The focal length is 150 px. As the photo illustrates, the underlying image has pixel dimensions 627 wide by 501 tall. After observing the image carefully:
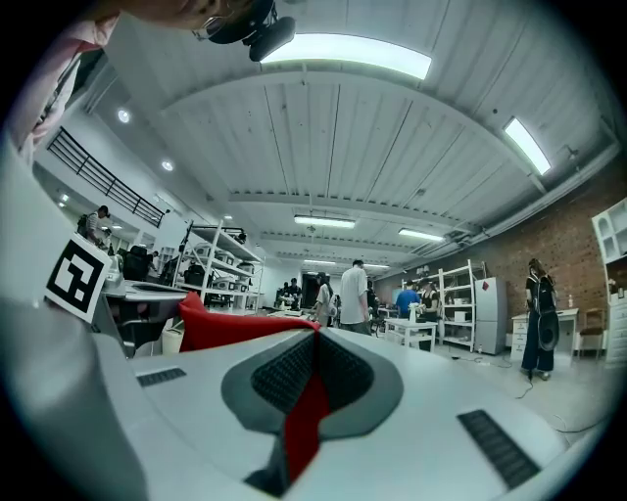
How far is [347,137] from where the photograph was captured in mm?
1523

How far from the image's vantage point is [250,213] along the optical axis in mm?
3476

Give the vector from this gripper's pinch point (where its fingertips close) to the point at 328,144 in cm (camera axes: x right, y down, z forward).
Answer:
(17.1, -143.2, 154.1)

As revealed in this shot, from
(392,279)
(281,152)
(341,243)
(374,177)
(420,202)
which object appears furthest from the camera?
(392,279)

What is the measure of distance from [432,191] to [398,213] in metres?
0.759

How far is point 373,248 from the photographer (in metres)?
4.426

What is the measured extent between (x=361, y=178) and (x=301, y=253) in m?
3.803

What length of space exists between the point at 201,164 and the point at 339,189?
2408mm

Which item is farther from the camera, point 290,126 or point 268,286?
point 268,286

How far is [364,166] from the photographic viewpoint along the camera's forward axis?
1919mm

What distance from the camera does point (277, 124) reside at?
1.409 meters

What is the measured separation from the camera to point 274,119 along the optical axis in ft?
4.427

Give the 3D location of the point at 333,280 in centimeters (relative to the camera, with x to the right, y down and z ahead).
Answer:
(72.8, 117.0, 597.8)

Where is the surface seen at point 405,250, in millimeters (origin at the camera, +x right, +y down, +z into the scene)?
(2906, -30, 4400)

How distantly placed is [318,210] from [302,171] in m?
1.105

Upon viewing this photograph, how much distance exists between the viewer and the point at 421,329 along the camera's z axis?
2.050m

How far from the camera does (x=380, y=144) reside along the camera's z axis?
1.533 metres

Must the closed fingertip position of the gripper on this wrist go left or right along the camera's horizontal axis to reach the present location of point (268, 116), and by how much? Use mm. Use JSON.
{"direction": "left", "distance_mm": 531}

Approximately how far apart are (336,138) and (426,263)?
4.849 metres

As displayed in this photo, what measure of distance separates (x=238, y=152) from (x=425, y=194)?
3145mm

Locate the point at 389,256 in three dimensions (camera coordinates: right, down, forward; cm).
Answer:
(263.3, 17.8, 498.0)

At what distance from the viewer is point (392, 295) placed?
5.224 m

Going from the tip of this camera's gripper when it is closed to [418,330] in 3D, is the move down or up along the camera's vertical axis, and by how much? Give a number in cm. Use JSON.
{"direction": "down", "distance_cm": 127.8}

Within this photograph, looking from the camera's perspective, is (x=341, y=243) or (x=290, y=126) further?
(x=341, y=243)

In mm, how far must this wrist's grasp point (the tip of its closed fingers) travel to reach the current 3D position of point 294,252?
5504

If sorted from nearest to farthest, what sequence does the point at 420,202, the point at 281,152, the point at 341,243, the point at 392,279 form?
1. the point at 281,152
2. the point at 420,202
3. the point at 341,243
4. the point at 392,279

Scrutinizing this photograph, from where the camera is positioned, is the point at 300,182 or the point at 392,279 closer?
the point at 300,182
